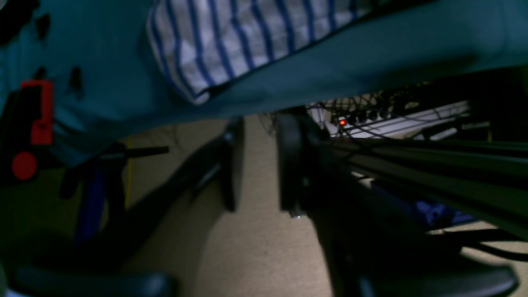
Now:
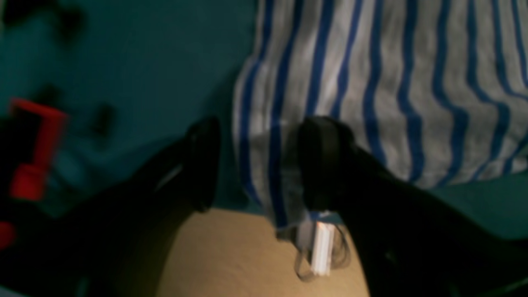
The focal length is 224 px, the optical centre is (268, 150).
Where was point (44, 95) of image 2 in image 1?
[38, 75]
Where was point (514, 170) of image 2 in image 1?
[340, 21]
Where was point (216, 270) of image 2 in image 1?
[243, 259]
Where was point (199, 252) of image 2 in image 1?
[222, 247]
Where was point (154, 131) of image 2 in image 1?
[110, 75]
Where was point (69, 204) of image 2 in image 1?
[72, 143]
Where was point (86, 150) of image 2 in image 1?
[72, 101]
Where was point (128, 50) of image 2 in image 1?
[81, 30]
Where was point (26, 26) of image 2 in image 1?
[16, 36]
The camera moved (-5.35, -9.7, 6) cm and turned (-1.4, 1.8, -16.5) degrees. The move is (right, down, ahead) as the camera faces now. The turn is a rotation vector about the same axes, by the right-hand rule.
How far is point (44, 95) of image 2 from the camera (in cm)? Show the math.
Match in image 1: (38, 75)
Lens distortion: too large to triangulate
Depth by eye ≈ 12.8 cm
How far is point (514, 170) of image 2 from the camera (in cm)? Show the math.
Match in image 1: (340, 21)
Lens distortion: too large to triangulate
Depth by eye ≈ 11.7 cm
